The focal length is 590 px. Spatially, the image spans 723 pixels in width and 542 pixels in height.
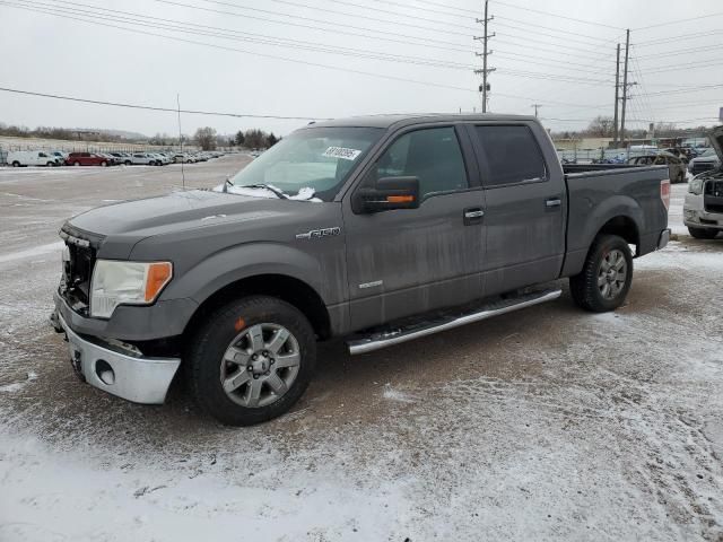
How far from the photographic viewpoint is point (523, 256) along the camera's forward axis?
15.9ft

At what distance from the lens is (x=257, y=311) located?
344cm

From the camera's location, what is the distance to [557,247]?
16.8ft

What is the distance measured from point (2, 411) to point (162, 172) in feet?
142

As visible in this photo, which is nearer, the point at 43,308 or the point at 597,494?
the point at 597,494

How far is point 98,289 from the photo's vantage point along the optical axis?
3.24 metres

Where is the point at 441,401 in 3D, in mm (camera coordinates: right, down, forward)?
(523, 858, 3900)

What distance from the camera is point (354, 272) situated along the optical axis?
3.85 metres

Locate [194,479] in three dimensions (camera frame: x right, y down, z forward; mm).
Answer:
(-858, 1073, 3055)

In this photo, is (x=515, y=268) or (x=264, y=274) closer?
(x=264, y=274)

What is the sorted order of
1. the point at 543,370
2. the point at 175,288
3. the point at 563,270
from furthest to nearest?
1. the point at 563,270
2. the point at 543,370
3. the point at 175,288

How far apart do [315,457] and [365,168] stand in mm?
1867

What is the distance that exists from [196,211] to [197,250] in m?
0.42

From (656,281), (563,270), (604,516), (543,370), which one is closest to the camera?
(604,516)

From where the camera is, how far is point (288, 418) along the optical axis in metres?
3.69

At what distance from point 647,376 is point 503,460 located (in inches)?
67.4

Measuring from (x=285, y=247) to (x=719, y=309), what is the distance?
4.68 meters

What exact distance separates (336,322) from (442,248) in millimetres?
993

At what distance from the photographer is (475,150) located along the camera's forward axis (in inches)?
181

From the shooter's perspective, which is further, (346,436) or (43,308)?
(43,308)

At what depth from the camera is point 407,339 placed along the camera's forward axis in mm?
4125

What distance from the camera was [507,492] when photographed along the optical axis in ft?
9.46

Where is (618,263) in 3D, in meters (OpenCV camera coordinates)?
(2.48, -0.07, 5.73)
